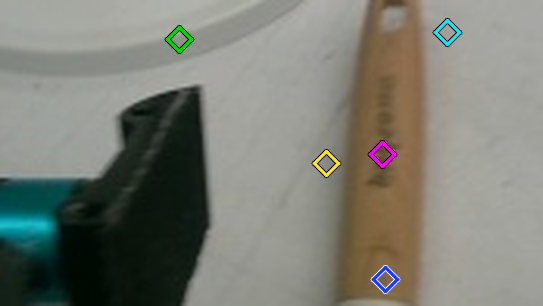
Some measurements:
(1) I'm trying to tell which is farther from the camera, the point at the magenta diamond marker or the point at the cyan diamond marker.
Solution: point at the cyan diamond marker
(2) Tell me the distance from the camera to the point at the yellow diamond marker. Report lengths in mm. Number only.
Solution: 217
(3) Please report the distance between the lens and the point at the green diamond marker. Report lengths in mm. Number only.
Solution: 247
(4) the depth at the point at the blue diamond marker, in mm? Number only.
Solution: 173
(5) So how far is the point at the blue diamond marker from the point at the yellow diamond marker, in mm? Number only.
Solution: 54
